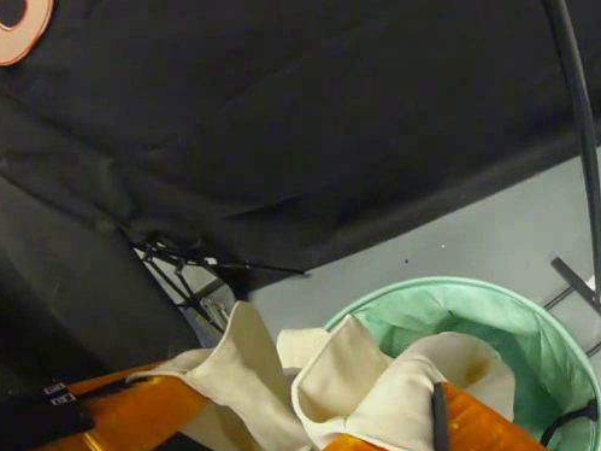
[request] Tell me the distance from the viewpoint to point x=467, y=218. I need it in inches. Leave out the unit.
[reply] 39.3
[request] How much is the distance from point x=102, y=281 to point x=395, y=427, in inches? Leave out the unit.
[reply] 44.0
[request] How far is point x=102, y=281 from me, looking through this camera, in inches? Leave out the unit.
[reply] 40.3
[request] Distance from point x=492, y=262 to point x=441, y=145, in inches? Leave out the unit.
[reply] 14.4
